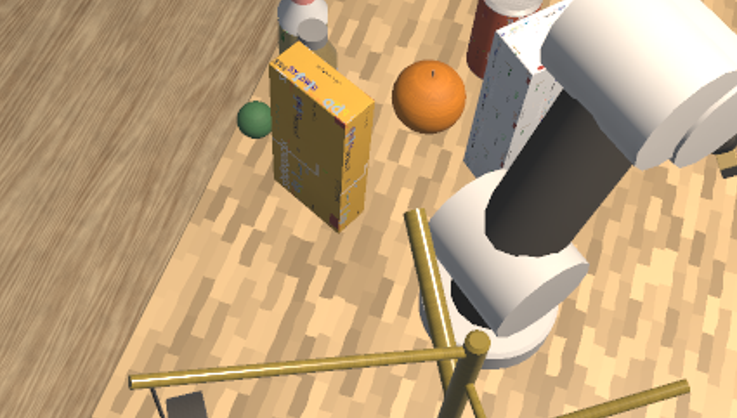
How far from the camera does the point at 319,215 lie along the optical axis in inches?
40.65

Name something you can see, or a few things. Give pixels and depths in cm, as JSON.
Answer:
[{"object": "ball", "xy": [254, 120], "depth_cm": 105.0}, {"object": "box", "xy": [319, 136], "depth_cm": 91.0}]

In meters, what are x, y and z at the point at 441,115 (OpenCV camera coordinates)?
(0.076, -0.097, 1.046)

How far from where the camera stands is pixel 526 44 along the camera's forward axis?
88.8 centimetres

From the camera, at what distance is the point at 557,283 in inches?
33.80

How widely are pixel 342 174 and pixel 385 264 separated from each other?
130 millimetres

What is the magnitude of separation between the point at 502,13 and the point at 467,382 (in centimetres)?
58.3

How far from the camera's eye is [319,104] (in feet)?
2.853

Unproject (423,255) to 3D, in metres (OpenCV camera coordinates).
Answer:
(0.032, 0.027, 0.586)

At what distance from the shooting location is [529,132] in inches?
38.14

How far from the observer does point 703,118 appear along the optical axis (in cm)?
72.3

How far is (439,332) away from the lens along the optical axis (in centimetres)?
57.9

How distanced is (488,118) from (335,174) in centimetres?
16.4

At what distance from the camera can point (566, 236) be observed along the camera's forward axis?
2.717 feet
